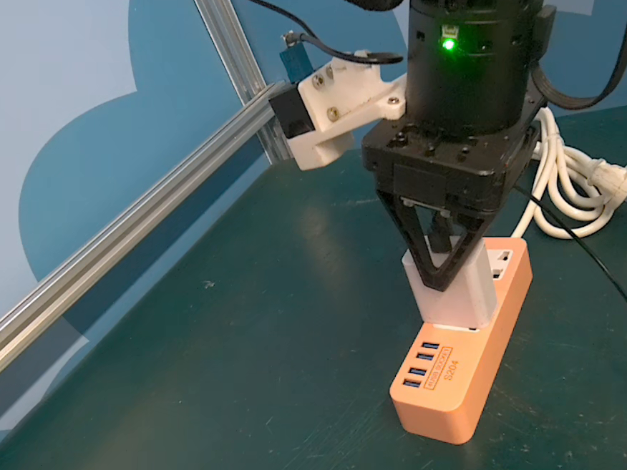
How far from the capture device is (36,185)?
1.760 ft

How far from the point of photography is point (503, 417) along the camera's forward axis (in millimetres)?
270

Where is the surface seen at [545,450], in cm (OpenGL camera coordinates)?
(12.9, -11.2, -24.4)

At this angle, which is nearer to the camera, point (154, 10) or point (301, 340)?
point (301, 340)

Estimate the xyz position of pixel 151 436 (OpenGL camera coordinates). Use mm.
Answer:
(-129, -154, -385)

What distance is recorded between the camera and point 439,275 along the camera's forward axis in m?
0.283

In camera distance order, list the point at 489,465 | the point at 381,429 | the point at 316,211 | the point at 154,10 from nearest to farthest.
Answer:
the point at 489,465 → the point at 381,429 → the point at 316,211 → the point at 154,10

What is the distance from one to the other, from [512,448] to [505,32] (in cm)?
20.0

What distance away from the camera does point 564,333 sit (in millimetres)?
297

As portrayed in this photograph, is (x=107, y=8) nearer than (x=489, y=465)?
No

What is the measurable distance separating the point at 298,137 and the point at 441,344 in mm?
149

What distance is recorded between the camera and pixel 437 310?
309 millimetres

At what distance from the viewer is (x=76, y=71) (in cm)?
57.0

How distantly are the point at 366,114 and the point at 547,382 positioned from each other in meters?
0.184

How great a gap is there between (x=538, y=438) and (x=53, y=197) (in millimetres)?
519

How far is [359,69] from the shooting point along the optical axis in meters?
0.272

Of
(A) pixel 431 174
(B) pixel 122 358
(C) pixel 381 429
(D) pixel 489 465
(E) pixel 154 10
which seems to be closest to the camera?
(A) pixel 431 174

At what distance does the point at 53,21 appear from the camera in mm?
552

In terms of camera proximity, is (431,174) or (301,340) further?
(301,340)

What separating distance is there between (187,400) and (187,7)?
0.489m

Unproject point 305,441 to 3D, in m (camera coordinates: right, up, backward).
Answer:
(-0.005, -0.133, -0.318)

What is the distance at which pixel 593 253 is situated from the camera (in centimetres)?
33.5

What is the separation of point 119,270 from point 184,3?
0.333 metres
